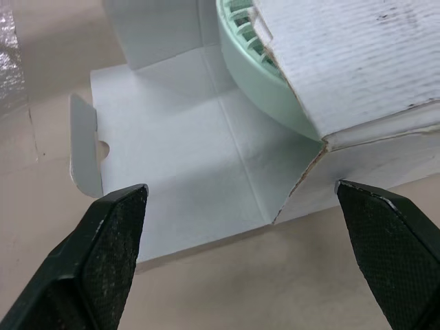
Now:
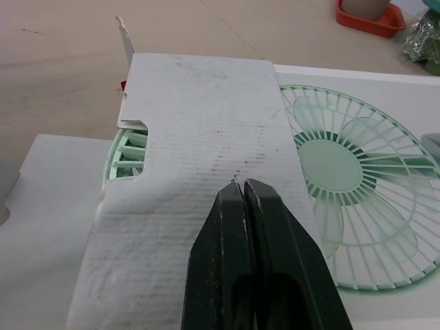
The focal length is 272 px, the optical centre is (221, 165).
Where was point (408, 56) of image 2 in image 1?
out of view
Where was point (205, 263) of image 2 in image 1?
on the gripper
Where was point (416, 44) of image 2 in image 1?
out of view
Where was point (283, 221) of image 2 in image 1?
on the gripper
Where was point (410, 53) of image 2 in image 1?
out of view
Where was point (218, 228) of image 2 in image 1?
on the gripper
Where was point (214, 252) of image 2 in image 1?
on the gripper
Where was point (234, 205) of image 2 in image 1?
on the gripper
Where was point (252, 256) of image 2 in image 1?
on the gripper
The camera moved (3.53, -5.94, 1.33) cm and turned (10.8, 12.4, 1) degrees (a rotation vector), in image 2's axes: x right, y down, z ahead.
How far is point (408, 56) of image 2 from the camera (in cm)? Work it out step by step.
Match in image 1: out of view, so can't triangulate
Depth by eye ≈ 38.6 cm
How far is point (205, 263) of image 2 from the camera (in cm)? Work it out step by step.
Match in image 1: it moves with the camera, so can't triangulate
Depth by eye ≈ 6.1 cm
